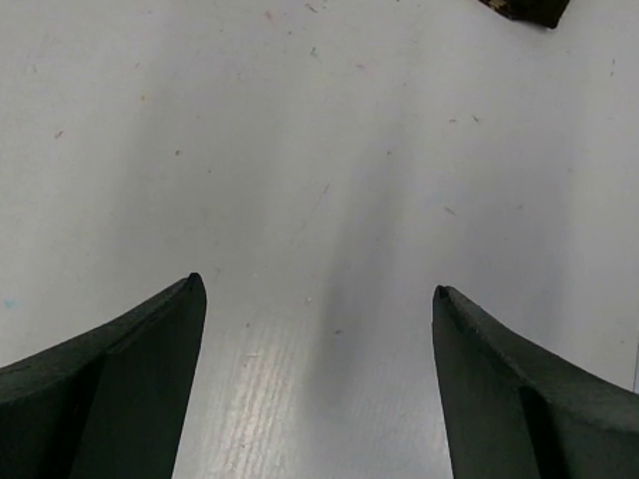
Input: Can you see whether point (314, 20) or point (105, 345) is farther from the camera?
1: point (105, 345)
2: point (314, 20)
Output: 2
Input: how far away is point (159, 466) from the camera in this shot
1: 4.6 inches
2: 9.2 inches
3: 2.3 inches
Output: 1
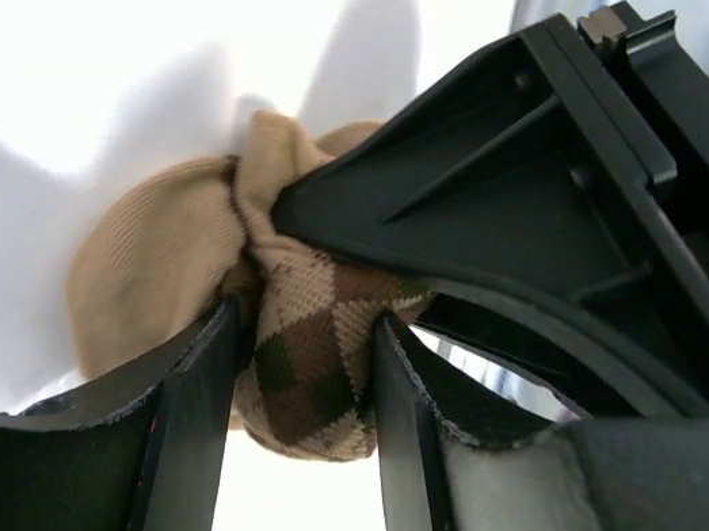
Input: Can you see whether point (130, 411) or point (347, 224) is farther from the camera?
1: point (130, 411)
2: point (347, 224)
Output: 2
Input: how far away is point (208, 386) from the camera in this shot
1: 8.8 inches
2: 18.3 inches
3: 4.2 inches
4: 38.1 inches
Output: 3
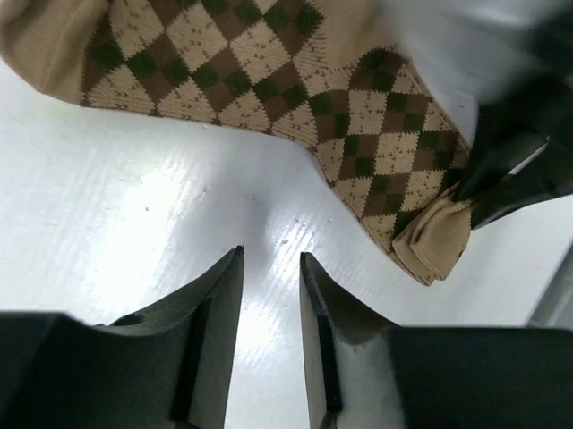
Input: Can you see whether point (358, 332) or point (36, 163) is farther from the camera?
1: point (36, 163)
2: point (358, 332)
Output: 1
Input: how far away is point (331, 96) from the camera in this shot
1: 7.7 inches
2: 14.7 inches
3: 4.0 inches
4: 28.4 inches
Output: 1
